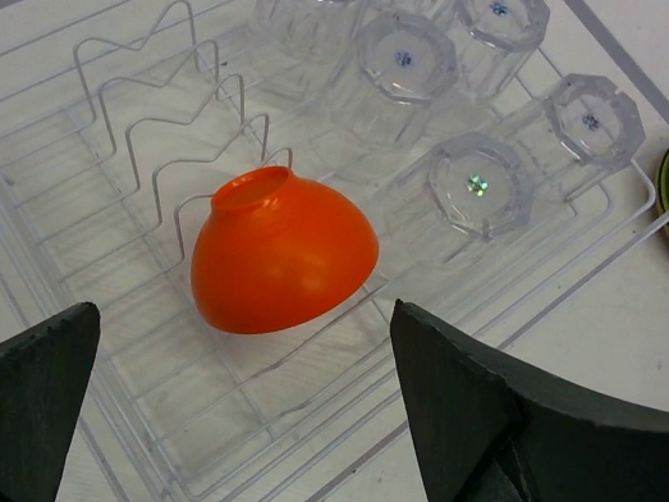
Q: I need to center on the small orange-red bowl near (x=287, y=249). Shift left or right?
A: right
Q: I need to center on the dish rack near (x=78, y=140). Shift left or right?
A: left
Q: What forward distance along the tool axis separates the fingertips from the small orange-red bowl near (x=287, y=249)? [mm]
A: around 88 mm
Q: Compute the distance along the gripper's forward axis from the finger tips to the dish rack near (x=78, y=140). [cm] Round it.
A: around 23 cm
